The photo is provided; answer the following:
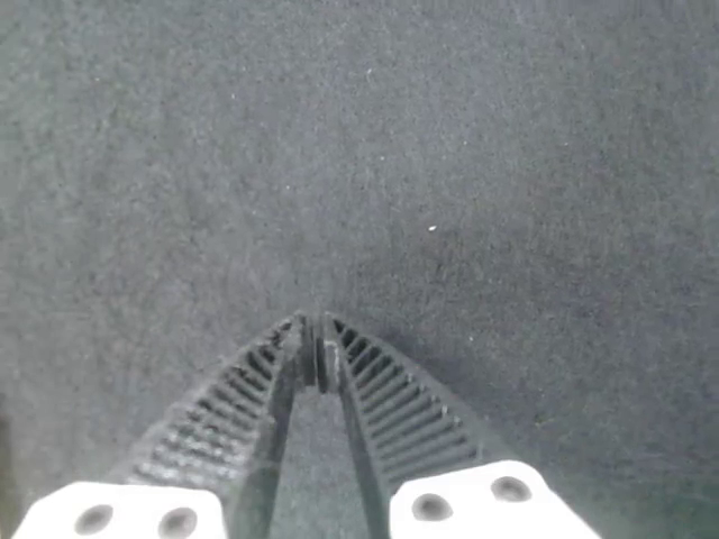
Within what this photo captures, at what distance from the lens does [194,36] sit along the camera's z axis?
5.57 inches

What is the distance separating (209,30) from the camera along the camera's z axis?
14.1 centimetres

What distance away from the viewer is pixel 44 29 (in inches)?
5.65

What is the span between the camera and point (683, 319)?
13.4 centimetres

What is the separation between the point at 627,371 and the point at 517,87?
81 millimetres

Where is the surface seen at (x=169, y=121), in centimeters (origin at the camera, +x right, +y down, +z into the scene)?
(-5.1, -3.9, 14.2)

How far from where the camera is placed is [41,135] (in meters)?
0.143

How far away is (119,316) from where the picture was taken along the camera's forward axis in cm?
14.2

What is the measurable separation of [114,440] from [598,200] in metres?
0.147

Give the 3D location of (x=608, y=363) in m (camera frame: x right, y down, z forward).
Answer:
(0.067, 0.027, 0.135)

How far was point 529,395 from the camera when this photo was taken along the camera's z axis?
0.136 m

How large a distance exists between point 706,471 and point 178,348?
145mm

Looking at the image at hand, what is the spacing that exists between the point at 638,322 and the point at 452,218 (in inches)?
2.19

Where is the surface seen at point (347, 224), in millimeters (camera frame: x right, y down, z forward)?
(-1, -10, 139)

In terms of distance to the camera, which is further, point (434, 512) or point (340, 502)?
point (340, 502)

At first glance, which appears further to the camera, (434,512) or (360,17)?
(360,17)

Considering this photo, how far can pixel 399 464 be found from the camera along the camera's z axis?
3.23 inches

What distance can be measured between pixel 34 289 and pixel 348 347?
9.3 cm

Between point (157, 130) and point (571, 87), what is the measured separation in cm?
11.2

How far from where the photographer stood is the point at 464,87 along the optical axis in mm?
137
